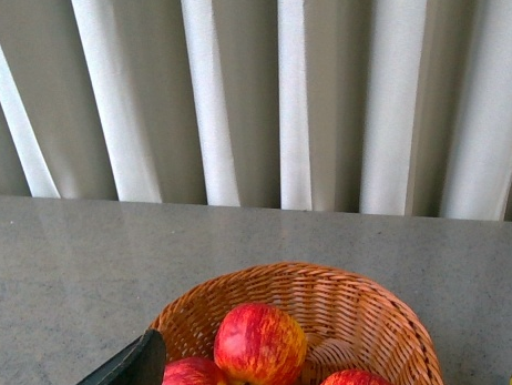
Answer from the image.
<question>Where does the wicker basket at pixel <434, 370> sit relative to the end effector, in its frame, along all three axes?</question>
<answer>Should be 8.8 centimetres to the right, 16.0 centimetres down and 15.3 centimetres forward.</answer>
